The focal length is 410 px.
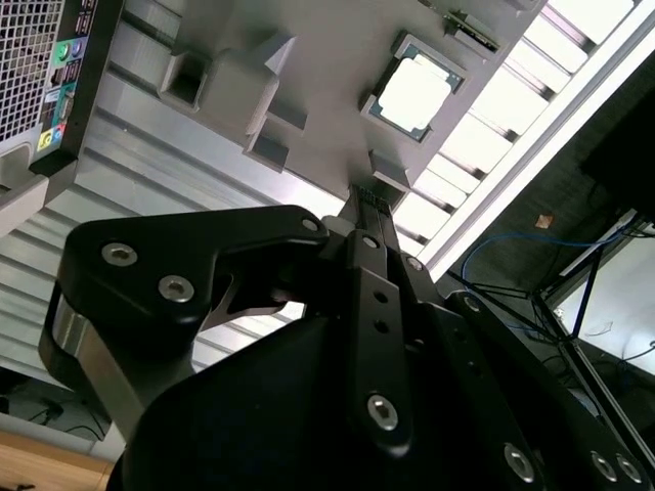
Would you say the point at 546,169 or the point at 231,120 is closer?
the point at 231,120

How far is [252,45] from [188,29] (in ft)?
0.153

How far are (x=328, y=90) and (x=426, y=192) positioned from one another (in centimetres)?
12.6

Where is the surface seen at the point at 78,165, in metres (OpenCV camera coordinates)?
(-0.218, -0.069, 0.353)

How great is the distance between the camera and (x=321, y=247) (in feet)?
0.380

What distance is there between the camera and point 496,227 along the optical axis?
1.381 m

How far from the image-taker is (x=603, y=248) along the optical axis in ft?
3.947

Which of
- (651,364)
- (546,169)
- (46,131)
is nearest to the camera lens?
(46,131)

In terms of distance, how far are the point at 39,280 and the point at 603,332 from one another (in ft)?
5.379

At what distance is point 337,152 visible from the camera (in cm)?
33.7

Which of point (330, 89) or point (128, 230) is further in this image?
point (330, 89)

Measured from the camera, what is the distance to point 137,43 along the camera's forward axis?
30.0 centimetres

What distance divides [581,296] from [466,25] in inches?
51.56

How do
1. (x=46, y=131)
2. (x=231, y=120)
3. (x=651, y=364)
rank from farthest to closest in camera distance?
(x=651, y=364) → (x=46, y=131) → (x=231, y=120)

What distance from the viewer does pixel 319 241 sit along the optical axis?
0.374 ft

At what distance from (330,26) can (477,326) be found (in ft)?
0.837

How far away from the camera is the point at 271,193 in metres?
0.365

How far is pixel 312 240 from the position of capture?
0.112 metres

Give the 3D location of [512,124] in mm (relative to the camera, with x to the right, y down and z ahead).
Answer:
(152, -97, 329)

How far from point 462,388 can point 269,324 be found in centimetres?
39.0

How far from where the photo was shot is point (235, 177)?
35.7 cm

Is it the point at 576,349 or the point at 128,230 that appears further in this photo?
the point at 576,349

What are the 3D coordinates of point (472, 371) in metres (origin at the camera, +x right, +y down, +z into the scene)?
(0.030, 0.026, 0.083)
